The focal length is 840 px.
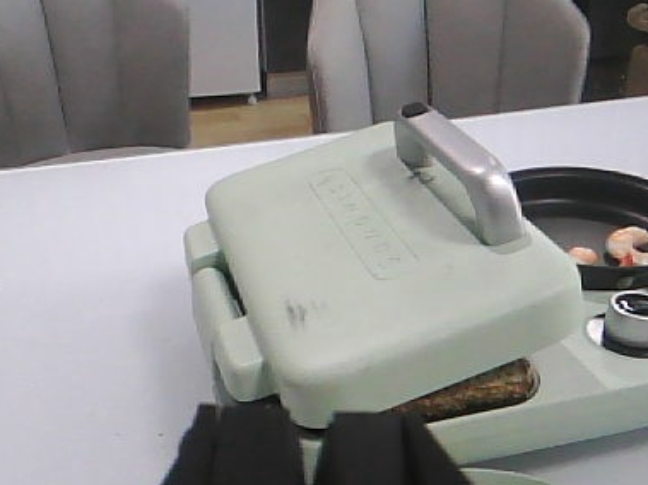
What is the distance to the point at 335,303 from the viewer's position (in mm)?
439

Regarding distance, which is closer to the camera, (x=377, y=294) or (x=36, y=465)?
(x=377, y=294)

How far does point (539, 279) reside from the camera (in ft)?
1.368

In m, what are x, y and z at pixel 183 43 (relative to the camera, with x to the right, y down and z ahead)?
(-0.279, -0.396, 1.687)

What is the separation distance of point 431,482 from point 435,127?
0.424 m

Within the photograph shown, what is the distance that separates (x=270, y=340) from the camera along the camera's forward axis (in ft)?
1.411

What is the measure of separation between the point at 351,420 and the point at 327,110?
4.166 ft

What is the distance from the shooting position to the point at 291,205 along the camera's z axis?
0.542 metres

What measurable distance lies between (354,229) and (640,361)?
17.6cm

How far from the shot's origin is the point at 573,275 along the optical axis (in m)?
0.418

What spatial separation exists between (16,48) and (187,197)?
38.96 inches

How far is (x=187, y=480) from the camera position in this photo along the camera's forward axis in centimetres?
9.4

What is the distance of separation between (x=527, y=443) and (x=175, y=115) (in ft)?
4.637

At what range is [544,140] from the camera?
0.954 metres

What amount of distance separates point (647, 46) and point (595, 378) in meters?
1.645

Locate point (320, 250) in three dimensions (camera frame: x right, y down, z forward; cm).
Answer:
(-0.2, 0.5, 48.8)

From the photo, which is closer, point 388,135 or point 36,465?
point 36,465

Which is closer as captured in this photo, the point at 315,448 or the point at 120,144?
the point at 315,448

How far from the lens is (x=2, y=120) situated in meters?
1.627

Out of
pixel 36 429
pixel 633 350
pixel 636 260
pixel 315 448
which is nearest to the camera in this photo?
pixel 315 448

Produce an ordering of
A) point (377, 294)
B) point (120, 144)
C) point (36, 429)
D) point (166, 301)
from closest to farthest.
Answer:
1. point (377, 294)
2. point (36, 429)
3. point (166, 301)
4. point (120, 144)

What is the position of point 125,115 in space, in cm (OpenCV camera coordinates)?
(-41.5, -26.6, 176.7)

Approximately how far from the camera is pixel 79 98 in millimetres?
1737
